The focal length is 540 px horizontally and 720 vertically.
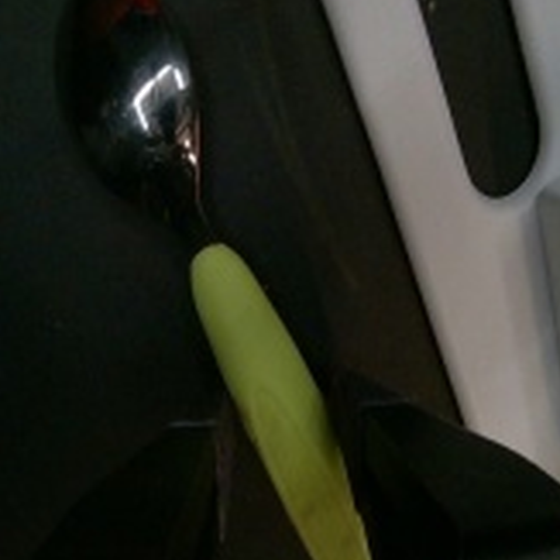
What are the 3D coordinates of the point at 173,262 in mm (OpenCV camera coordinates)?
(-27, -3, 138)

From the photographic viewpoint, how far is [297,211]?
0.14m

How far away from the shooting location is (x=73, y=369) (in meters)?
0.14

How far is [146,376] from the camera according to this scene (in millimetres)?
143

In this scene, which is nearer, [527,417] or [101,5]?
[101,5]

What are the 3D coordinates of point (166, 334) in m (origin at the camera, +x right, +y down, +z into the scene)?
(-0.030, 0.011, 0.141)

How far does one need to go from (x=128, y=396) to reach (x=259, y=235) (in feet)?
0.16

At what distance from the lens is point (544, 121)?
0.14 metres

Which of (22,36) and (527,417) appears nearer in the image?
(22,36)

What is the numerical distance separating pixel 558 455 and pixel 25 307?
15.8 cm

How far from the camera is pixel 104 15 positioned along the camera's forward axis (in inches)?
4.76

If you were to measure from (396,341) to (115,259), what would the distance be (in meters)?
0.08

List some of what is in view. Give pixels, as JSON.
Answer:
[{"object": "spoon", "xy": [252, 334]}]

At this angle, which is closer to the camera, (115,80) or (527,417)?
(115,80)

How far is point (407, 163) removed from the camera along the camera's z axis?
0.461 feet

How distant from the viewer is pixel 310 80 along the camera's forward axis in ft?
0.44

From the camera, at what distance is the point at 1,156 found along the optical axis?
12.8 cm

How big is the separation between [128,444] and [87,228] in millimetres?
46
